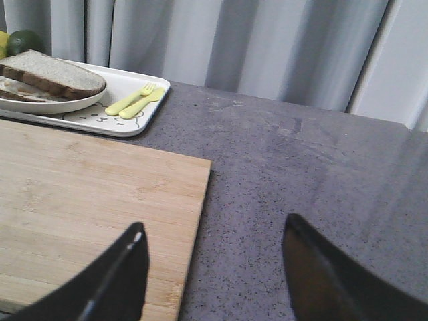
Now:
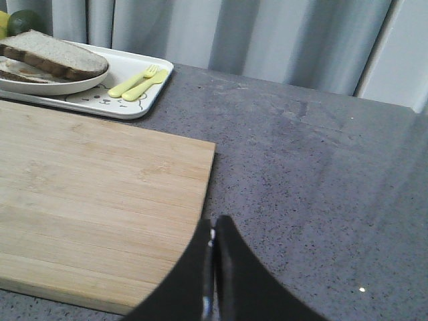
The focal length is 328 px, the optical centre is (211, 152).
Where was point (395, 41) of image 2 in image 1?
[386, 60]
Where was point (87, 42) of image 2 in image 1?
[85, 60]
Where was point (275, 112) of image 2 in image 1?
[269, 129]
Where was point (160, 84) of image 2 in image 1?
[156, 102]
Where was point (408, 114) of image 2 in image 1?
[401, 130]
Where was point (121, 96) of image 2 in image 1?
[118, 114]
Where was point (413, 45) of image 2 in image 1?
[404, 63]
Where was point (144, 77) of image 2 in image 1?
[141, 95]
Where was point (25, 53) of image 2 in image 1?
[23, 72]
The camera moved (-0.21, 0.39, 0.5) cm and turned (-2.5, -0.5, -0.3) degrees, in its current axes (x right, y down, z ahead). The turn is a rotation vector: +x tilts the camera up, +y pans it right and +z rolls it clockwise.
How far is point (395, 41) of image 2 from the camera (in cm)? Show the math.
Same point in image 1: (386, 60)
Lens distortion: small
Without the rotation = (386, 60) rotated by (2.5, 0.5, 0.3) degrees = (393, 45)
Shift in y = 45 - 41 = 4 px, too small to triangulate
Depth ≈ 66.2 cm
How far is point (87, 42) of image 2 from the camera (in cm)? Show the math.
Same point in image 1: (85, 60)
Lens distortion: small
Without the rotation = (85, 60) rotated by (2.5, 0.5, 0.3) degrees = (87, 44)
Shift in y = 44 - 42 = 2 px, too small to triangulate
Depth ≈ 75.4 cm
